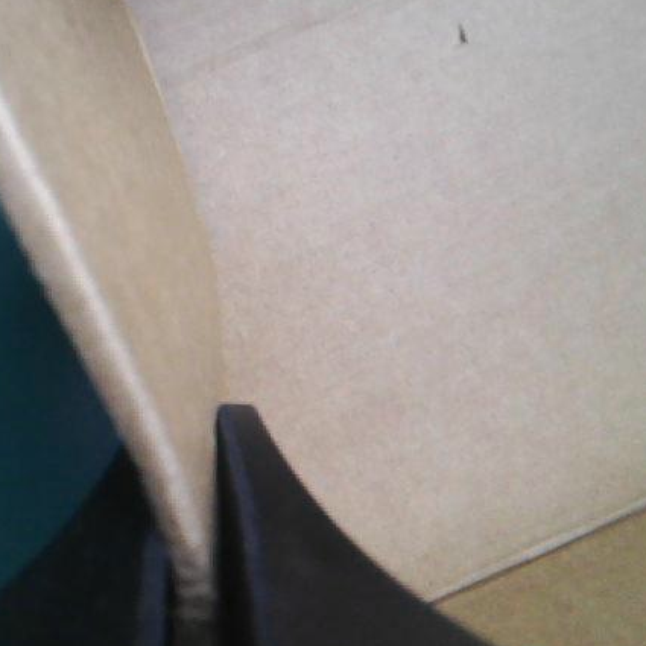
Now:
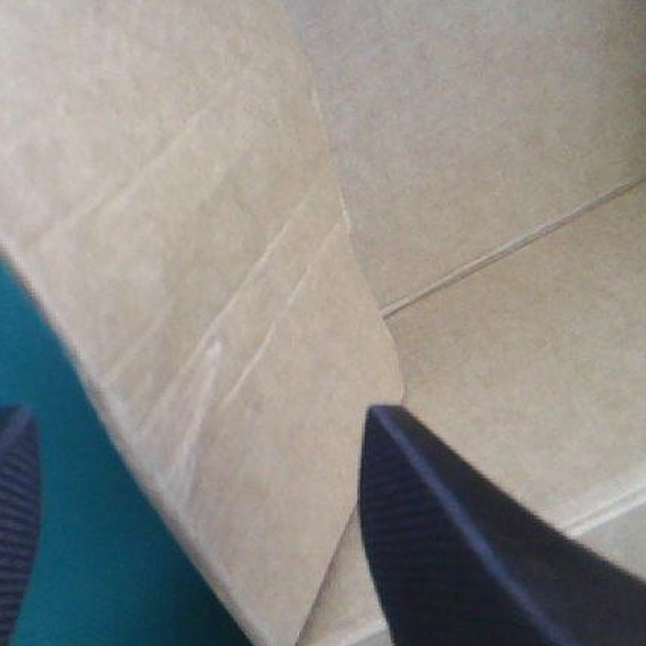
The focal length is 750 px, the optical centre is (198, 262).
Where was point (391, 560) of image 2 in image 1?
on the gripper
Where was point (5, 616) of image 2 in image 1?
on the gripper
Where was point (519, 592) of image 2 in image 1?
on the gripper
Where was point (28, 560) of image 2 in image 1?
on the gripper
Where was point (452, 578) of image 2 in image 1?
on the gripper
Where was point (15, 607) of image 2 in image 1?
on the gripper
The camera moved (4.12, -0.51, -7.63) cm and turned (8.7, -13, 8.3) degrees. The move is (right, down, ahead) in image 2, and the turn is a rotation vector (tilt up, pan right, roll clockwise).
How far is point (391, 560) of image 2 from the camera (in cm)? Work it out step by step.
In image 1: it moves with the camera, so can't triangulate
Depth ≈ 10.4 cm
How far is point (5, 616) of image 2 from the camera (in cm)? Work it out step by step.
In image 1: it moves with the camera, so can't triangulate
Depth ≈ 10.2 cm
